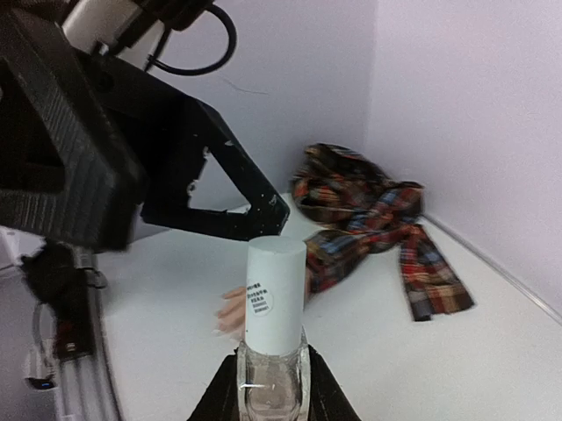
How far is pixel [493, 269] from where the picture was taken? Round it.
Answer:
0.52 m.
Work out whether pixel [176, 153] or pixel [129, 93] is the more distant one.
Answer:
Pixel [176, 153].
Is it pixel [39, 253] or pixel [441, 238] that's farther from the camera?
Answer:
Pixel [441, 238].
